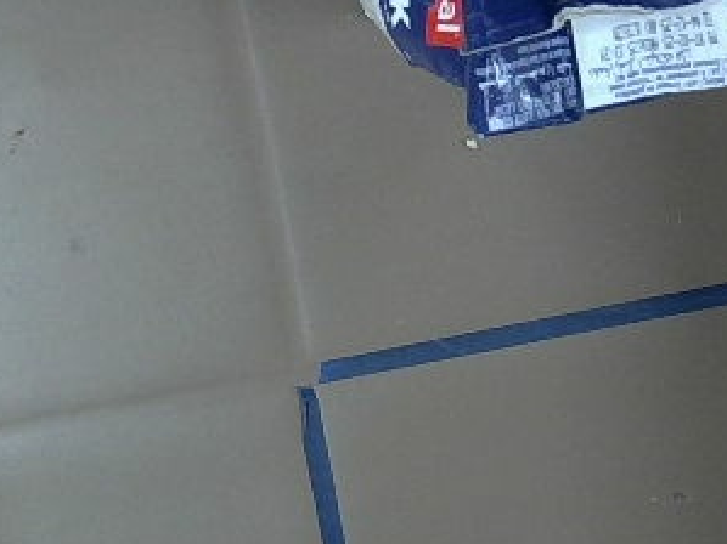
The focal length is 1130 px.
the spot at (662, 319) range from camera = 0.50 m
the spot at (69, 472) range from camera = 0.50 m
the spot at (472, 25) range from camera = 0.26 m
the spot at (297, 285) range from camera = 0.48 m
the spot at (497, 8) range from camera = 0.26 m
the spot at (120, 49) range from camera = 0.43 m
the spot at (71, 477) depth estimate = 0.50 m
